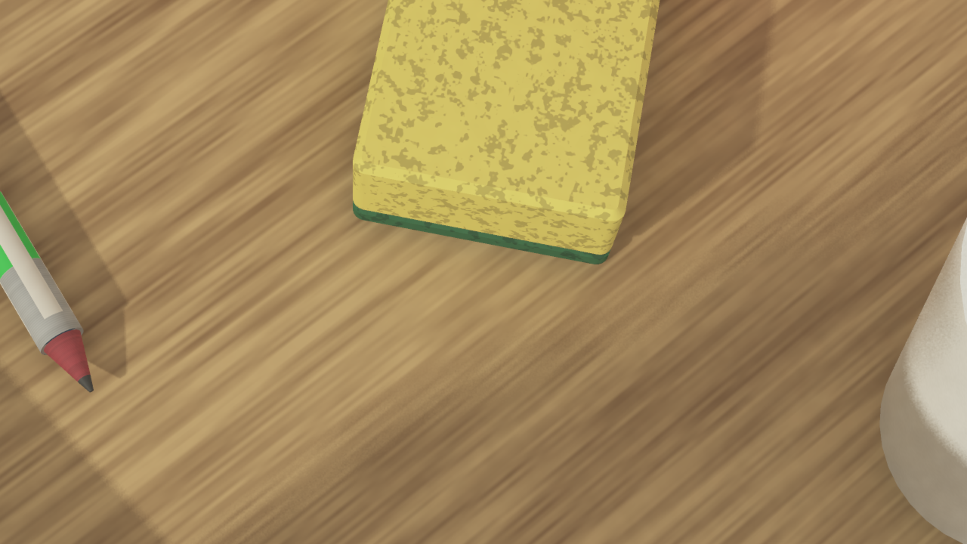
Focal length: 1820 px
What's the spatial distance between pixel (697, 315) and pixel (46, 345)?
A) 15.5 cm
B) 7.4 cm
A
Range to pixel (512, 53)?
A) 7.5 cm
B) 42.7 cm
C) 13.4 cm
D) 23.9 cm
B
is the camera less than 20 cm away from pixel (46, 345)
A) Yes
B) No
B
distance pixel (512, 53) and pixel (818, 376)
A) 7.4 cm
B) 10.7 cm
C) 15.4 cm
B
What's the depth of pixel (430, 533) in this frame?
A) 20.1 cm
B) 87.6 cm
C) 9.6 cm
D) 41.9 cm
D
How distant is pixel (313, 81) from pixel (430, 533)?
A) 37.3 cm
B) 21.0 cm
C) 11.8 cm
C
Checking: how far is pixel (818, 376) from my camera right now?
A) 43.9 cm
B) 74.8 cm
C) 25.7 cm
A
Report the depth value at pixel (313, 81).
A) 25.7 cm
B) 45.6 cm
B
